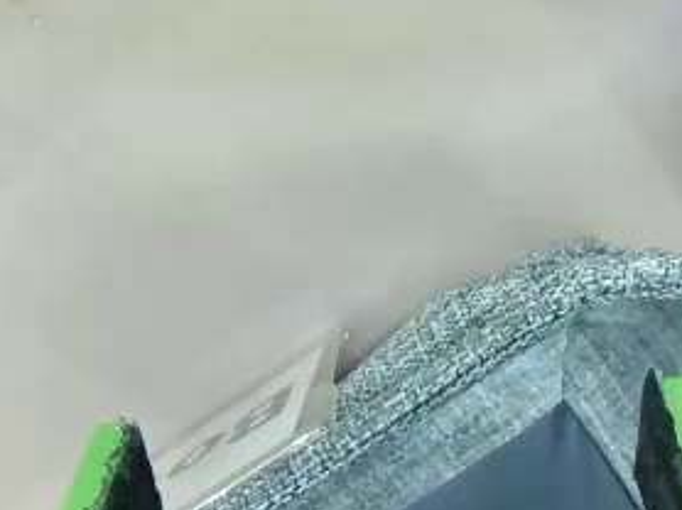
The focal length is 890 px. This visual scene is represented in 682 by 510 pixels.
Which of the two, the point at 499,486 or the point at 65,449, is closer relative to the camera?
the point at 499,486

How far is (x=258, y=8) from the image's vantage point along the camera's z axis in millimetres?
256

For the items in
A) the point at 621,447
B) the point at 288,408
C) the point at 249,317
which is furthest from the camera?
the point at 249,317

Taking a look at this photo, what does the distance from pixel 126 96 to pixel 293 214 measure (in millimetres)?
64

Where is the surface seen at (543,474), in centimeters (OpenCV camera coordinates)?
(5.5, 5.9, 23.2)

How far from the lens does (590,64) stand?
0.240 m

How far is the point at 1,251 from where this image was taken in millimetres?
269

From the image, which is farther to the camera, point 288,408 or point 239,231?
point 239,231

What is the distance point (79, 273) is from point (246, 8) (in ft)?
0.312

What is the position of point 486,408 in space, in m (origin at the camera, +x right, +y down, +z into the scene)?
(0.038, 0.040, 0.229)

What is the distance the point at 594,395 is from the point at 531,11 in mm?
107

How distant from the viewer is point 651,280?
0.154 m

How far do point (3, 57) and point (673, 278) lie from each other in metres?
0.216

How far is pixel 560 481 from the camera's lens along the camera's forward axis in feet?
0.758

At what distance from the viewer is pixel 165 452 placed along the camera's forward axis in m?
0.256

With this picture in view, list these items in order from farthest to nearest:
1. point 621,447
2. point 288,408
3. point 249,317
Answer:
point 249,317 → point 621,447 → point 288,408

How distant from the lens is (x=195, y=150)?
0.259m

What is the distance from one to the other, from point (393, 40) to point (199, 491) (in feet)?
0.450

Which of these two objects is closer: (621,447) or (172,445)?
(621,447)

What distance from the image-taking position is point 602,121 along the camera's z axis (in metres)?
0.239

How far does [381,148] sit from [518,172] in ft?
0.129

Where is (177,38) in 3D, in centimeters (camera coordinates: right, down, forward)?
(-4.9, -6.6, 26.0)

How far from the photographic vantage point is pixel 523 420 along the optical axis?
232 mm
